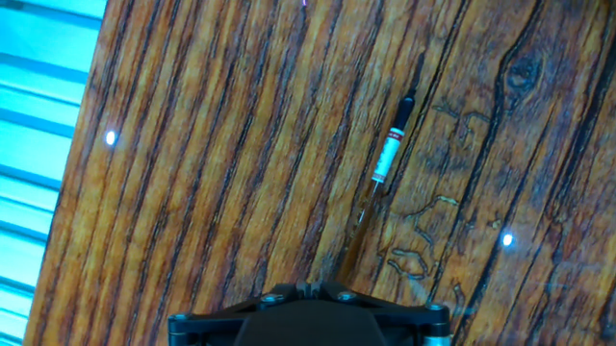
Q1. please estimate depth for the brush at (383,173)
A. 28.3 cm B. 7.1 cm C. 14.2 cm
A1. A.

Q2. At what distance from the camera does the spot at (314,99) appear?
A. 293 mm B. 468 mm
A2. A.

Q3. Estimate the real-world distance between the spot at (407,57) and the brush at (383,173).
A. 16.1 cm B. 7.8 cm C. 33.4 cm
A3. B.

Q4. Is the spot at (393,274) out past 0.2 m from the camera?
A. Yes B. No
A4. A.

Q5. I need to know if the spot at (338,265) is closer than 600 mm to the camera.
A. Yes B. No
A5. A.

